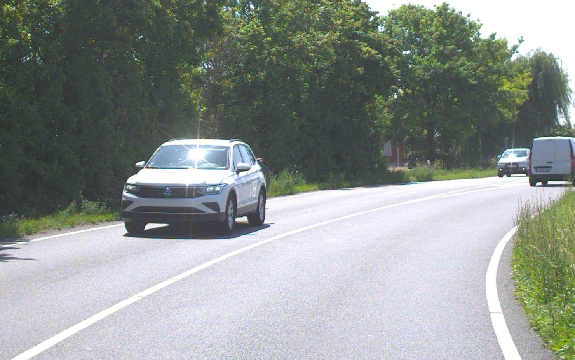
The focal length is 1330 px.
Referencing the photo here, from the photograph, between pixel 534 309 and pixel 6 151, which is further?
pixel 6 151

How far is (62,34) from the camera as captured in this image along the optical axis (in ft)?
97.7

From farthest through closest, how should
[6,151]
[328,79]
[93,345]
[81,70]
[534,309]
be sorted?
1. [328,79]
2. [81,70]
3. [6,151]
4. [534,309]
5. [93,345]

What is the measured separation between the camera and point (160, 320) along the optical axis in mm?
11924

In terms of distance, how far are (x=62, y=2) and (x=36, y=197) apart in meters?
4.08

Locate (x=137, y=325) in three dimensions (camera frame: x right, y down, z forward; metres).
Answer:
(-1.30, 1.26, 11.62)

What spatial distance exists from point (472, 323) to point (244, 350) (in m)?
2.73

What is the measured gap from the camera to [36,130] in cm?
2702

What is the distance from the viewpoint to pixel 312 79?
48.6 metres

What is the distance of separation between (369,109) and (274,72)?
14314mm

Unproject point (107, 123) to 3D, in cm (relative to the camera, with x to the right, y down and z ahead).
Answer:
(-425, -133, 3148)

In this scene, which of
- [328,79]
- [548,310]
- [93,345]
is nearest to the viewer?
[93,345]

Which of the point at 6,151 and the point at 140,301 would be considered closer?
the point at 140,301

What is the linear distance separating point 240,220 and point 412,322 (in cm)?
1105

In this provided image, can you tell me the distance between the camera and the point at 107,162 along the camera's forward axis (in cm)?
3097

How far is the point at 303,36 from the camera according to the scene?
4663cm

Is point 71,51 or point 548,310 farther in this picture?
point 71,51

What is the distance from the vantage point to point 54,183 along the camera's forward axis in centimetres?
2881

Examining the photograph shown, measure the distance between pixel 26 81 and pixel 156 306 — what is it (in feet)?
49.7

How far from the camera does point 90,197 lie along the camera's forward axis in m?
29.8

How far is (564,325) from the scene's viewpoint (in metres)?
10.7

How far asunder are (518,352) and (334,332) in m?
1.74

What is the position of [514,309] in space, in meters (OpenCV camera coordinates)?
(2.25, 1.27, 13.18)
